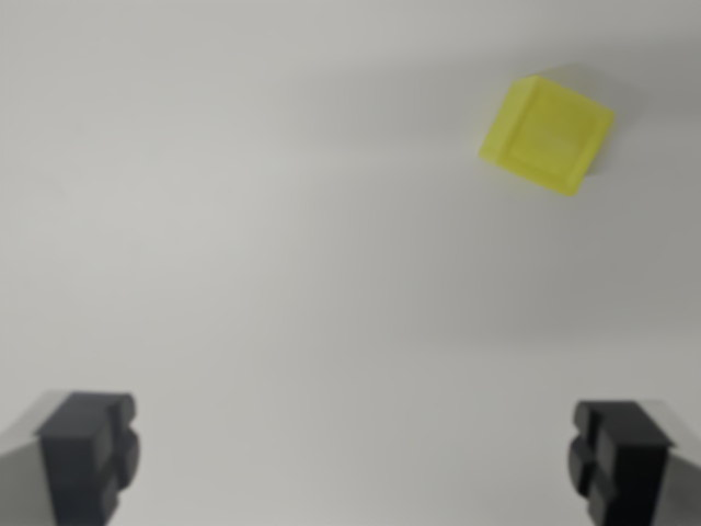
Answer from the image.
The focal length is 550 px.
### will need to grip the yellow cube, how wide is it
About 0.063m.

### The yellow cube — depth?
Estimated at 0.329m.

